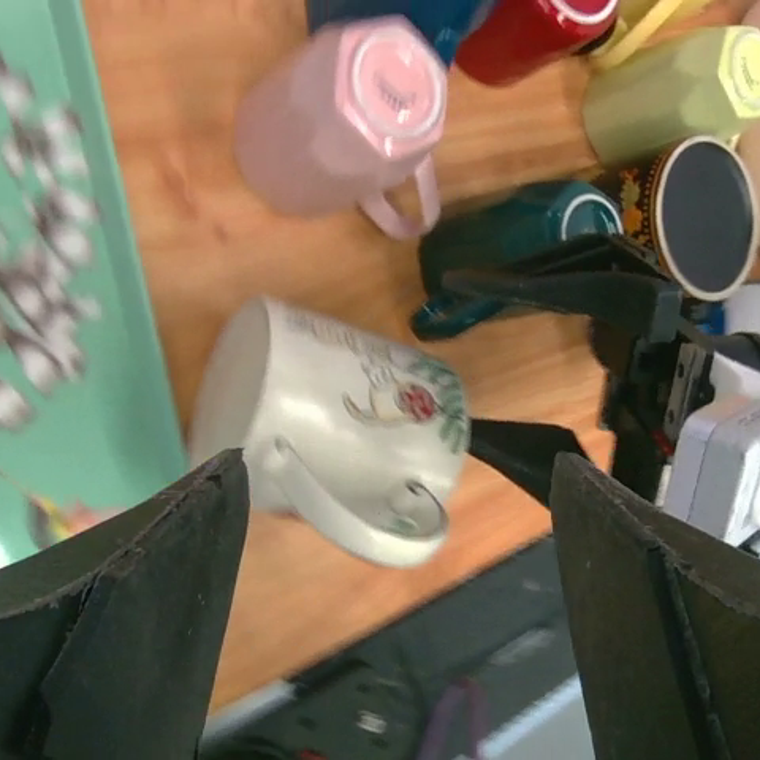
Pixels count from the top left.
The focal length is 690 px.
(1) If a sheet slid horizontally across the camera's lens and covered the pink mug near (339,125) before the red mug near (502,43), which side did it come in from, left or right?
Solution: Left.
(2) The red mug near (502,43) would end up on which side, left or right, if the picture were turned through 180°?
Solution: Left.
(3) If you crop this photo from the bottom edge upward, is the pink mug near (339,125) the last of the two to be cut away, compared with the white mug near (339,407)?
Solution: Yes.
